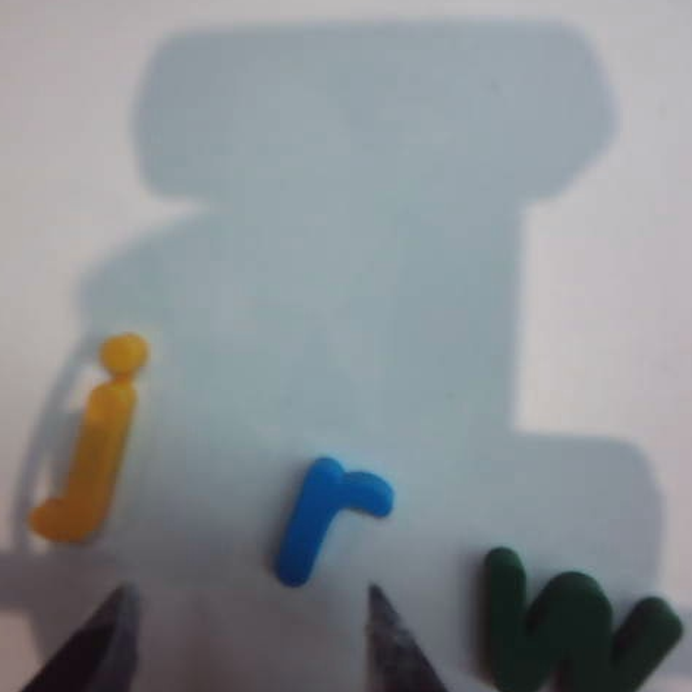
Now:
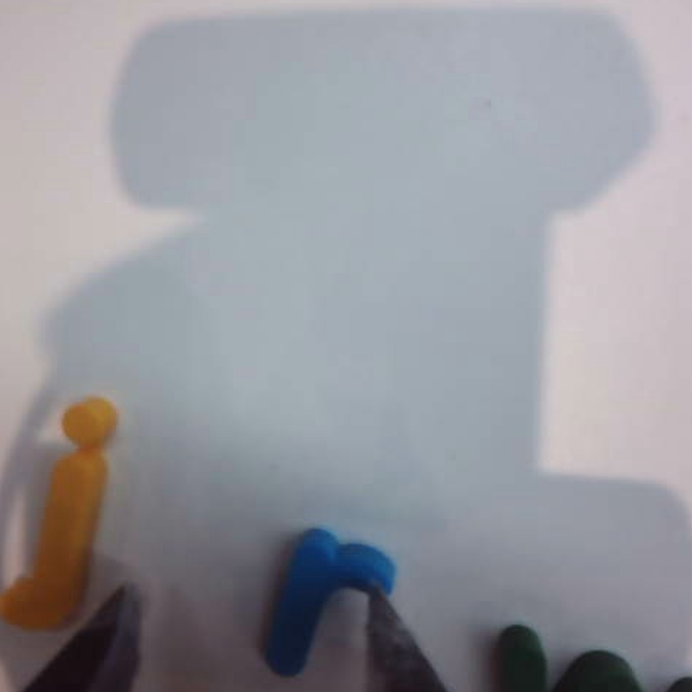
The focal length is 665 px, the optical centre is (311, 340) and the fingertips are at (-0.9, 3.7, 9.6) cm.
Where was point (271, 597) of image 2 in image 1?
[282, 514]
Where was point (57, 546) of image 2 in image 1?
[89, 466]
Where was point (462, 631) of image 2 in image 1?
[452, 551]
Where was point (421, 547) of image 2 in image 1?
[417, 475]
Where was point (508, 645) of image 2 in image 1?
[492, 565]
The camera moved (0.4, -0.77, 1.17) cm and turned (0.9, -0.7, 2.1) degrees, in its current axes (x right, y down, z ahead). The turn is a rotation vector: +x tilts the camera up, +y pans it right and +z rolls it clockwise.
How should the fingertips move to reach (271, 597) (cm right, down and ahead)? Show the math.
Match in image 1: (282, 514)
Lens distortion: small
With the camera's turn undone = (282, 514) rotated by (-0.9, 0.7, -2.1) degrees = (297, 526)
Shift in y = 526 - 597 = -71 px
Pixels from centre = 526 - 340 = 186 px
Depth = (focal length · move down - pixels from centre · move ahead) / shift = (665 · (-0.77) - 186 · 1.17) / (-71) = (-512.05 - 217.62) / (-71) = -729.67 / (-71) = 10.3 cm
Right of the camera = (x - centre x) · depth / focal length = (271 - 311) · 10.3 / 665 = -0.6 cm
Down from the camera = (y - centre y) · depth / focal length = (597 - 340) · 10.3 / 665 = 4.0 cm
From the fingertips = (right, down, depth) - fingertips = (-0.6, 4.0, 10.3) - (-0.9, 3.7, 9.6) = (0.3, 0.3, 0.7) cm
Is that point where the fingertips would close? yes
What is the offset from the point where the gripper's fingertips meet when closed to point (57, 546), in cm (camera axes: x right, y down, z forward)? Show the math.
Match in image 1: (89, 466)
Lens distortion: small
With the camera's turn undone = (89, 466) rotated by (-0.9, 0.7, -2.1) degrees = (102, 484)
Shift in y = 484 - 546 = -62 px
Pixels from centre = 484 - 340 = 144 px
Depth = (focal length · move down - pixels from centre · move ahead) / shift = (665 · (-0.77) - 144 · 1.17) / (-62) = (-512.05 - 168.48) / (-62) = -680.53 / (-62) = 11.0 cm
Right of the camera = (x - centre x) · depth / focal length = (57 - 311) · 11.0 / 665 = -4.2 cm
Down from the camera = (y - centre y) · depth / focal length = (546 - 340) · 11.0 / 665 = 3.4 cm
From the fingertips = (right, down, depth) - fingertips = (-4.2, 3.4, 11.0) - (-0.9, 3.7, 9.6) = (-3.3, -0.3, 1.4) cm
Is that point where the fingertips would close? maybe
